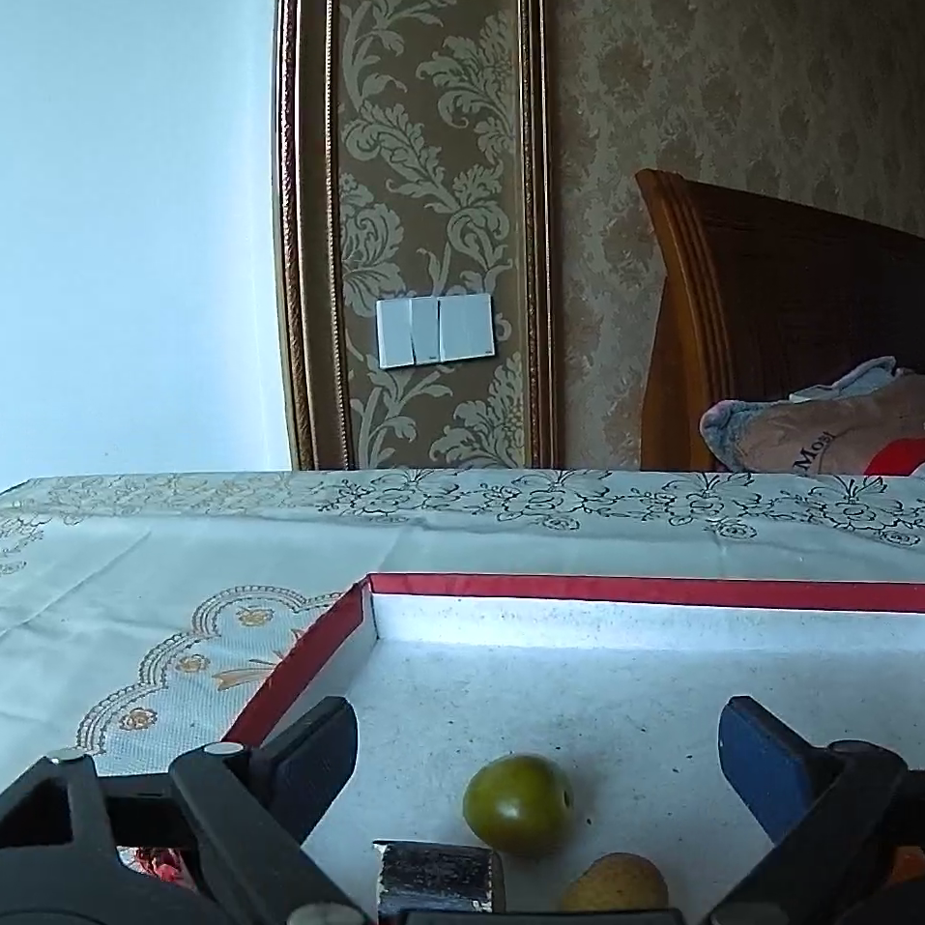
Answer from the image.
**Question:** To move the wooden headboard at (x=797, y=317) toward the middle of the image, do I slide it left or right?
**Answer:** left

**Question:** Suppose you stand behind the camera facing the same way. Which shoulder, left or right, is the yellowish fruit at (x=612, y=882) farther from?
**Answer:** left

**Question:** If the box drawn around the yellowish fruit at (x=612, y=882) is expanded until it covers the shiny metal cylinder at (x=437, y=877) too, which vertical edge of the box stays where it was, the right or left one?
**Answer:** right

**Question:** Moving sideways at a steady speed, the wooden headboard at (x=797, y=317) would exit the picture slowest by heading which way, right or left?
**Answer:** left

